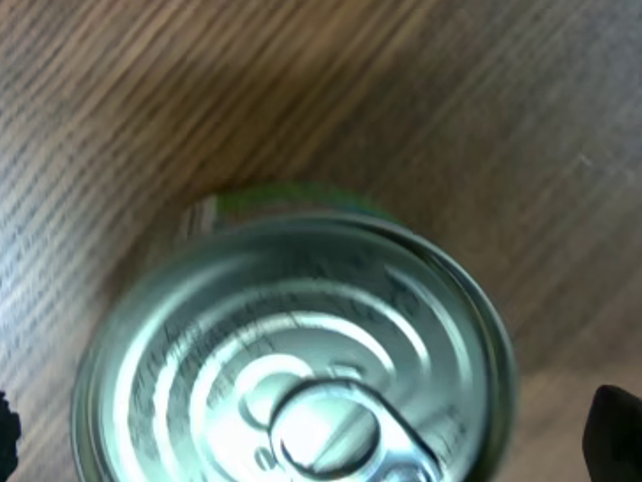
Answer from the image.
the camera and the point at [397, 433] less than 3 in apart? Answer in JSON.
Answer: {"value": false}
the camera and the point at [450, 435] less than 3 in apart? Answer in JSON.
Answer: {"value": false}
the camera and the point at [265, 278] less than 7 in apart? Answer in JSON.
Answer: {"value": true}
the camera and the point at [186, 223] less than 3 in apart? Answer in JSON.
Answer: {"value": false}
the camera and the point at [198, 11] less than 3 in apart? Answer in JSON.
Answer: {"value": false}
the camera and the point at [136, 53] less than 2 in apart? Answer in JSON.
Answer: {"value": false}
